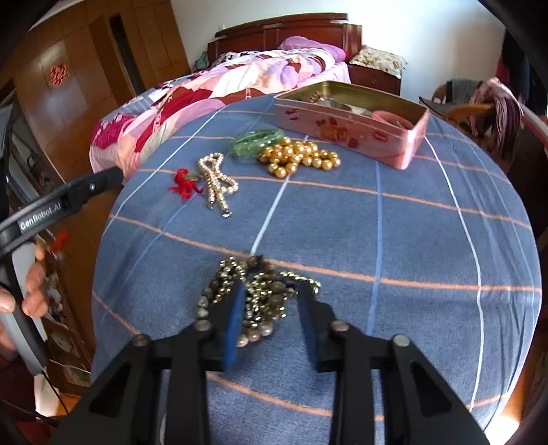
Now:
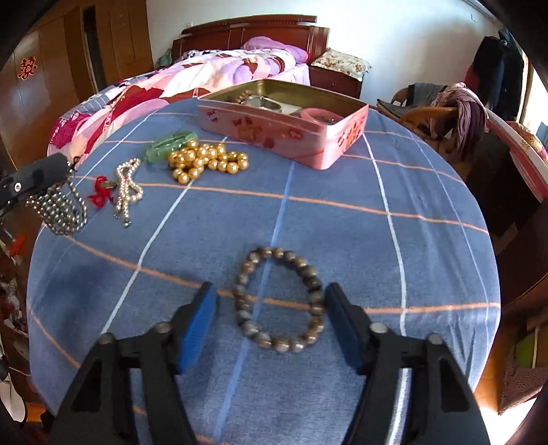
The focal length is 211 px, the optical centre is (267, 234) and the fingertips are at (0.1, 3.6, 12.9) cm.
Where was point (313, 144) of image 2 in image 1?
[395, 146]
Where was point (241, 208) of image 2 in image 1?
[345, 202]
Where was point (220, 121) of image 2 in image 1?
[301, 120]
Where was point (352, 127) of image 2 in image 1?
[422, 130]
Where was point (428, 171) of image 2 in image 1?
[482, 172]
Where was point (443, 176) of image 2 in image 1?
[494, 177]
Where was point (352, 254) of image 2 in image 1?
[439, 242]
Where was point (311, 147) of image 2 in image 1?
[393, 149]
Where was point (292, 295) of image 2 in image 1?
[402, 275]
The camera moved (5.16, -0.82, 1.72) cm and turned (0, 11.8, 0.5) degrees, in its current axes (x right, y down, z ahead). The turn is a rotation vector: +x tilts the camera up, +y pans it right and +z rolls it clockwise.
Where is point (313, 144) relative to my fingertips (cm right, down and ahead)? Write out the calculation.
Same point in image 1: (395, 146)
Lens distortion: too large to triangulate
Depth by eye ≈ 18.0 cm
Right of the camera ≈ 4.3 cm
Down from the camera ≈ -8.3 cm
Offset = (right, down, depth) − fingertips = (4.3, -8.3, 18.0) − (0.1, 3.6, 12.9) = (4.2, -11.9, 5.1) cm
Would closing now pinch that exact spot? no
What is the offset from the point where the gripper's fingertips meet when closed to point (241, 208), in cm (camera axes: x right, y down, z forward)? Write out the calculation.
Same point in image 1: (345, 202)
Lens distortion: too large to triangulate
Depth by eye ≈ 16.6 cm
Right of the camera = (x − centre x) × depth ÷ focal length = (241 − 267) × 16.6 ÷ 211 = -2.0 cm
Down from the camera = (y − centre y) × depth ÷ focal length = (208 − 234) × 16.6 ÷ 211 = -2.0 cm
Offset = (right, down, depth) − fingertips = (-2.0, -2.0, 16.6) − (0.1, 3.6, 12.9) = (-2.1, -5.6, 3.7) cm
Would closing now pinch that exact spot? no
